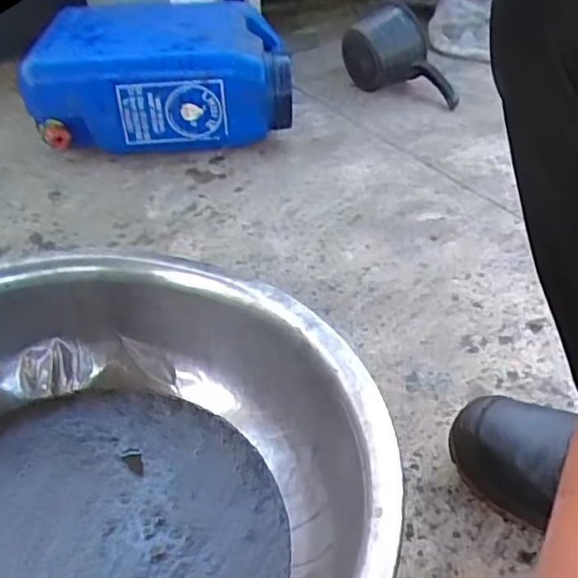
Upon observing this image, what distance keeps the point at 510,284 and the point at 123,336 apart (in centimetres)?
47.8

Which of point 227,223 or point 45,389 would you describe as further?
point 227,223

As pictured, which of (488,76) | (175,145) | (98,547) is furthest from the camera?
(488,76)

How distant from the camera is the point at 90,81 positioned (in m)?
1.001

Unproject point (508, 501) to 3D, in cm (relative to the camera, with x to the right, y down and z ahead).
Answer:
(19.1, 18.4, 57.3)

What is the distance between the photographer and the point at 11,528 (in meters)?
0.554

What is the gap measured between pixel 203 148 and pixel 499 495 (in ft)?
2.390

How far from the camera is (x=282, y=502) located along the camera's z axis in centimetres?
58.1

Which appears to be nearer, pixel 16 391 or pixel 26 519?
pixel 26 519

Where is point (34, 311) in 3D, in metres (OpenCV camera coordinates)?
(-0.251, 0.023, 0.646)

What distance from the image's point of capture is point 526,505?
22.33 inches

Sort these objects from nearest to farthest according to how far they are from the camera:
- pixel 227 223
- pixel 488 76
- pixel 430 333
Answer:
pixel 430 333 → pixel 227 223 → pixel 488 76

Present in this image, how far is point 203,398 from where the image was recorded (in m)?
0.655

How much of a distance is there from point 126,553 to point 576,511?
414 mm

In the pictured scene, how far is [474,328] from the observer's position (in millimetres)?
768

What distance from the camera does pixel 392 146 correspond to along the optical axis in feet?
3.670

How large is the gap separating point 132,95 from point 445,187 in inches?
19.66

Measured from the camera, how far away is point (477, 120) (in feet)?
3.963

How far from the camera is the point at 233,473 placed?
1.969 feet

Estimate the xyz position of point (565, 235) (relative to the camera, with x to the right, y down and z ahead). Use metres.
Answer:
(0.167, -0.032, 0.398)

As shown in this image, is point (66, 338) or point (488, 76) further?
point (488, 76)

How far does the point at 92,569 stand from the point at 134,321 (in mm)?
236

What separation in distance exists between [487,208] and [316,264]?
0.276m
